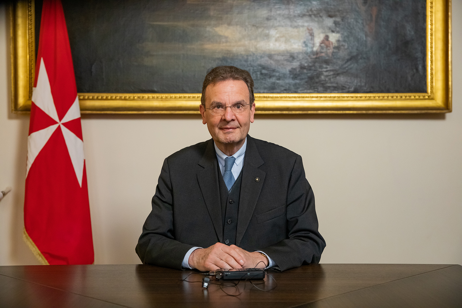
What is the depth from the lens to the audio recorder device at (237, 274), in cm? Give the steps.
Opposite edges: (215, 274), (265, 273)
Actual span across the line of sight ≈ 19.9 cm
Span in pixels = √((265 - 215)² + (274 - 273)²) = 50 px
Focal length ≈ 390 px
Depth = focal length · actual span / span in pixels = 390 · 19.9 / 50 = 155.2 cm
